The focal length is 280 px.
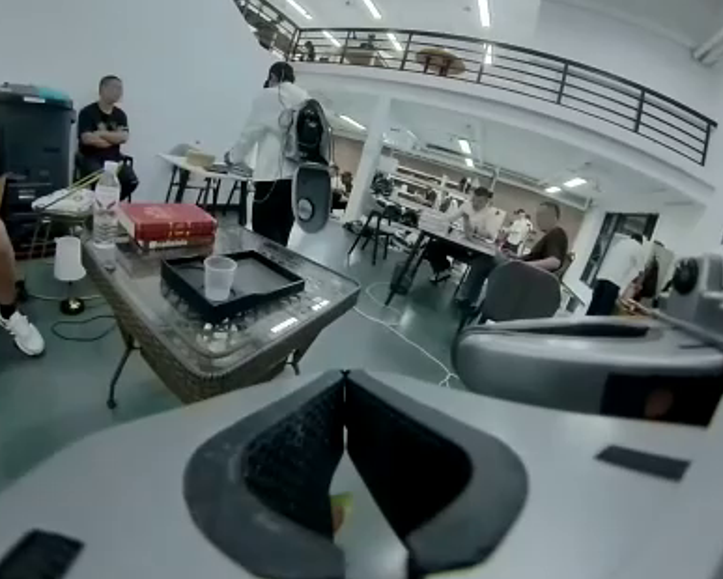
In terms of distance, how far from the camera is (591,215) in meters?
5.306

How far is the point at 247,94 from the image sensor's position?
9.102ft

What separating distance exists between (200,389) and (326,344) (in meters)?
1.364

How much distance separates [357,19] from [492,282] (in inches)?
229.03

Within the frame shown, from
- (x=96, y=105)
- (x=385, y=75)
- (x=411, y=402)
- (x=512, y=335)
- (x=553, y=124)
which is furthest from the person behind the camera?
(x=385, y=75)

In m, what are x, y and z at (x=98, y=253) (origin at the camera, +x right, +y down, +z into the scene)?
(-0.671, -0.066, 0.544)

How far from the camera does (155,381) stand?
103.1 cm

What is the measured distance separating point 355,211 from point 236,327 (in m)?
4.113

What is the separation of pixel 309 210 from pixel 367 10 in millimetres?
5328

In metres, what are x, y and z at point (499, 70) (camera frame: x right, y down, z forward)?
(2.305, -3.348, 3.434)

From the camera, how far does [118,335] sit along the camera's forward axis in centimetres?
111.3

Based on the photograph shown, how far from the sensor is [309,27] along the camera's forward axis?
14.243ft

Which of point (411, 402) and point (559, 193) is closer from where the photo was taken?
point (411, 402)

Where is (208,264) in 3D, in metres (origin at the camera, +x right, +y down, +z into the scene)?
(-0.320, -0.045, 0.539)

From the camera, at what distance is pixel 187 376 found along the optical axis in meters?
0.406

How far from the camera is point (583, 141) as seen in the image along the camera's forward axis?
3.137 metres

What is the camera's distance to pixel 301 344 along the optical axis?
645 millimetres

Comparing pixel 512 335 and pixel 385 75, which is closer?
pixel 512 335

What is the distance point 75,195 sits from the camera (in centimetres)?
106.2

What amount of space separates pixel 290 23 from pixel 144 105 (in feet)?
13.538

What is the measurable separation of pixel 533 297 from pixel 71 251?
2431 millimetres

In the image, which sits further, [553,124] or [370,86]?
[370,86]

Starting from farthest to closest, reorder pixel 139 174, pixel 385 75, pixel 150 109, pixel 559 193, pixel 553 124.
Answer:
pixel 559 193
pixel 385 75
pixel 553 124
pixel 139 174
pixel 150 109
